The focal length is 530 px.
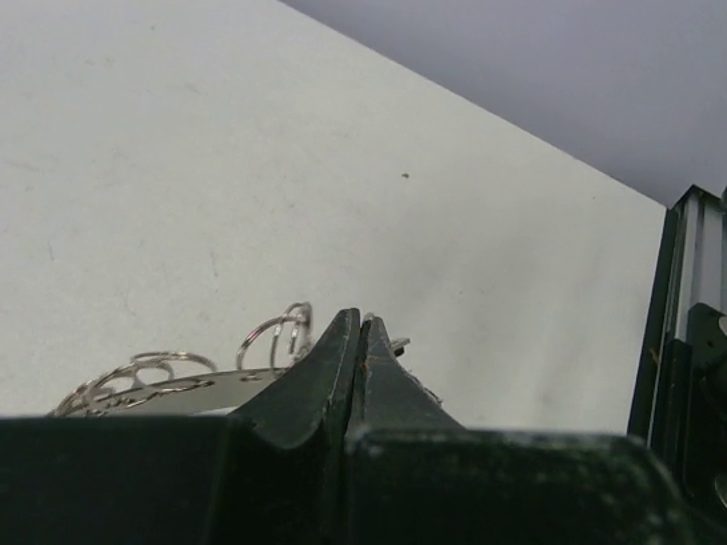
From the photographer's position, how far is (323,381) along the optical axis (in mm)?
94

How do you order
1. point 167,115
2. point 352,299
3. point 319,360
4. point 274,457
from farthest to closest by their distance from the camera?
point 167,115 → point 352,299 → point 319,360 → point 274,457

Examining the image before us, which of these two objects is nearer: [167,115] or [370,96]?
[167,115]

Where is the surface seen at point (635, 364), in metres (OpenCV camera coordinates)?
(0.208, 0.070, 0.395)

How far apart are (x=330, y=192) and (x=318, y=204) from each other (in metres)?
0.02

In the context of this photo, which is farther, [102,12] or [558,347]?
[102,12]

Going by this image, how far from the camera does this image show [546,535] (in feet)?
0.10

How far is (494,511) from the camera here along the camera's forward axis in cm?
3.0

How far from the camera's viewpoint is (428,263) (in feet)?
1.34

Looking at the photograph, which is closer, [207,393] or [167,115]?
[207,393]

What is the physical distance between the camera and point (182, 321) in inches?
12.68

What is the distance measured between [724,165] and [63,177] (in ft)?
2.12

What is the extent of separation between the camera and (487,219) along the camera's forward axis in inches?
18.27

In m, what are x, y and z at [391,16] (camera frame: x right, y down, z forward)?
(0.035, -0.317, 0.642)

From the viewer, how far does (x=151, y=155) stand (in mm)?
410

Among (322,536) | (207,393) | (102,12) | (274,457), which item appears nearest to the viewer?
(274,457)

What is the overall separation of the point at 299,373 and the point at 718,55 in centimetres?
60.0

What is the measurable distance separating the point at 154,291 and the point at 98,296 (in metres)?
0.03

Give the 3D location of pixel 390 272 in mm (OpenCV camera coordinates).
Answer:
(20, 0, 393)

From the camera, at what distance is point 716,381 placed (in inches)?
14.52

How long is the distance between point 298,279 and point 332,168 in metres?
0.13

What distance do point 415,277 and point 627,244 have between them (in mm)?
239

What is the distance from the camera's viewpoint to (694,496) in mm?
327
